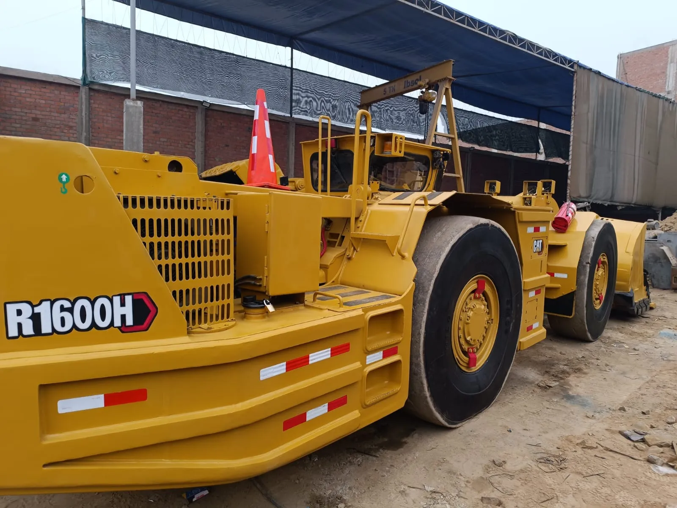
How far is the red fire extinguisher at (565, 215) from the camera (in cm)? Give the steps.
Opposite edges: (571, 202), (556, 231)
True size ≈ 36.7 cm
Apparent size = √((571 − 556)² + (231 − 202)²) = 33 px
Focal length ≈ 480 px
Distance = focal length × true size ÷ apparent size = 480 × 36.7 ÷ 33 = 533.8 cm
